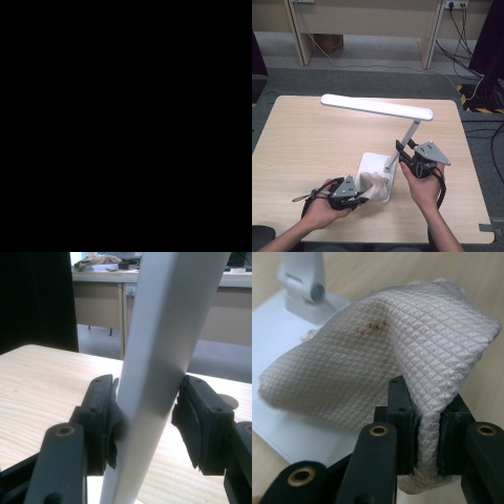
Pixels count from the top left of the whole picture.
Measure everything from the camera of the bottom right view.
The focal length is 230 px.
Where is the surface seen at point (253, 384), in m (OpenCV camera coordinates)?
(-0.085, 0.005, 0.166)

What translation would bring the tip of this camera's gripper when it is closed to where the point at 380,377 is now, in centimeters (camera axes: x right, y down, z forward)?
(-1.9, -0.8, 0.4)

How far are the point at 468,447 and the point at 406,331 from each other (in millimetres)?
48

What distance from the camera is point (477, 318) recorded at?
8.0cm

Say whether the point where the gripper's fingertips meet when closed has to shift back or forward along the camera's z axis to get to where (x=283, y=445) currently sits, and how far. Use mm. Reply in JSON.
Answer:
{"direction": "forward", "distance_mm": 28}

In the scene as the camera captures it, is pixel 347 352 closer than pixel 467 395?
Yes

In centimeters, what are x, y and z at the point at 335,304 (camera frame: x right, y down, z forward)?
(-3.5, -6.3, 19.7)

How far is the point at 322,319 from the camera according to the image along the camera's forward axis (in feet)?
0.632

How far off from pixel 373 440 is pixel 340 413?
6.8 centimetres

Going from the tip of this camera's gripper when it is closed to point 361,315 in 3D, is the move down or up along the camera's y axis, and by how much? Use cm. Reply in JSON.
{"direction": "up", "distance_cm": 3.5}

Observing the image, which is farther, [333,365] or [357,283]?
[357,283]

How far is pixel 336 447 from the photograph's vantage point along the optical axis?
0.134 meters

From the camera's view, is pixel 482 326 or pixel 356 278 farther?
pixel 356 278

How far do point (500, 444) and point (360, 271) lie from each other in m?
0.252

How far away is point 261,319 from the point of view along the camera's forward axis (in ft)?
0.670

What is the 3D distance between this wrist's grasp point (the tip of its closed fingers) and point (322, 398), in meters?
0.053

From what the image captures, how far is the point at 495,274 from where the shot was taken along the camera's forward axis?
236 millimetres

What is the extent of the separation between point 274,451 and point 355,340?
94 mm

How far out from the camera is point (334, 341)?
0.356 ft

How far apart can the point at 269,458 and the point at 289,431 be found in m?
0.022

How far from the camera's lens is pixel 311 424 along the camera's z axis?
13.9cm

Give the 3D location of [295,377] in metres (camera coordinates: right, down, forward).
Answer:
(-0.040, 0.000, 0.117)

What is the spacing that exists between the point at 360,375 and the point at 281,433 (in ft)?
0.218

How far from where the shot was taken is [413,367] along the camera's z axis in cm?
8.8

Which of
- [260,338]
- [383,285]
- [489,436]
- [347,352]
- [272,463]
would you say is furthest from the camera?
[383,285]

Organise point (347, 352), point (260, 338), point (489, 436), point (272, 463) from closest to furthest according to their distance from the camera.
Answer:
point (489, 436) → point (347, 352) → point (272, 463) → point (260, 338)

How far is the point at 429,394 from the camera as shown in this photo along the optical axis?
0.081 m
